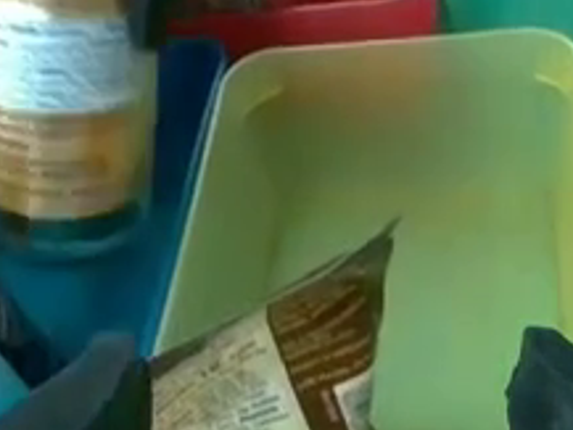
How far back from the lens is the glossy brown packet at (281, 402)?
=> 239 mm
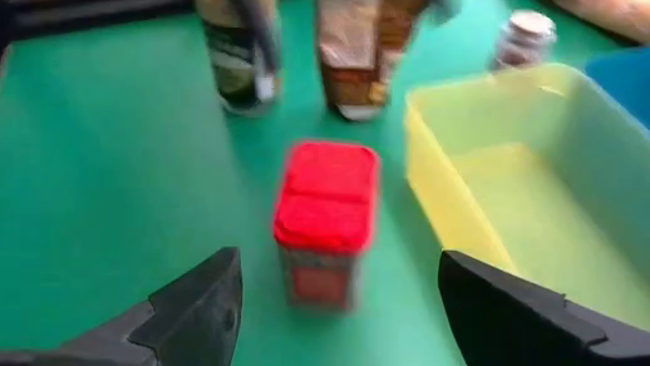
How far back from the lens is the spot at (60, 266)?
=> 271 mm
